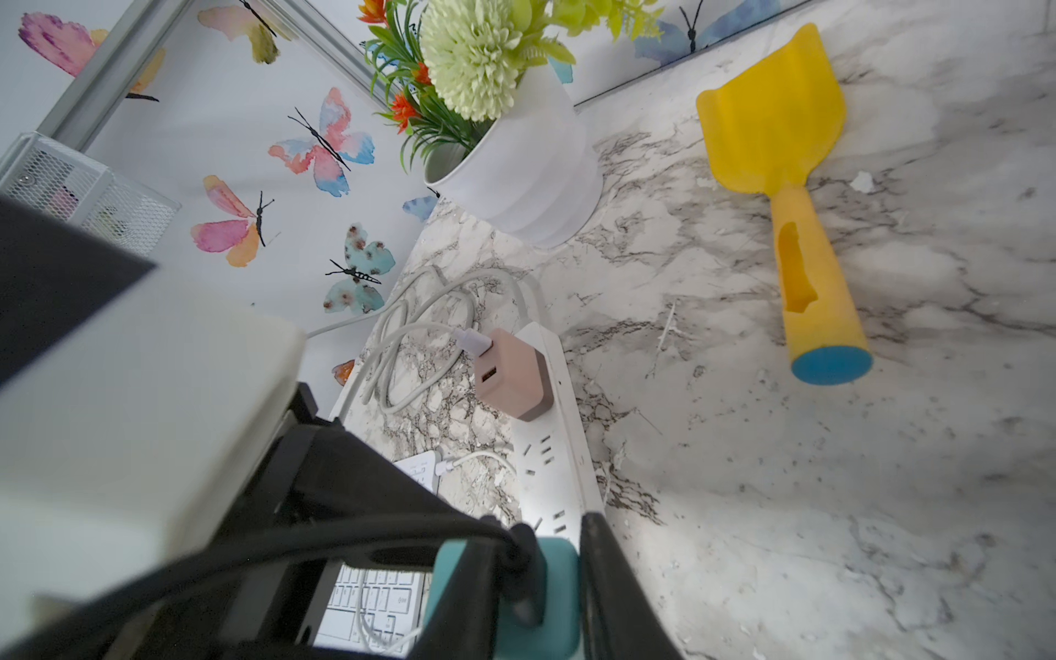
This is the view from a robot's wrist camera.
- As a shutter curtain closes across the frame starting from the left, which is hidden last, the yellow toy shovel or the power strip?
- The yellow toy shovel
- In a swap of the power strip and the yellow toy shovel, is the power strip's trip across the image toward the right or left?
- Right
